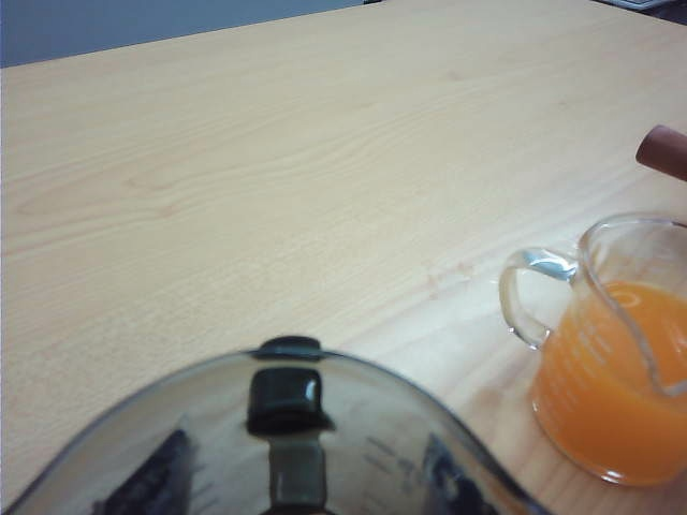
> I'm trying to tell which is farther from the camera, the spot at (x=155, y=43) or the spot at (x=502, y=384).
the spot at (x=155, y=43)
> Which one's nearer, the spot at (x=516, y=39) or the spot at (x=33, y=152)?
the spot at (x=33, y=152)
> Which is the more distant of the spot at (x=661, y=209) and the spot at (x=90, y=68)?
the spot at (x=90, y=68)
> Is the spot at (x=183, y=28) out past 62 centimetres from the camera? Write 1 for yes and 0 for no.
0
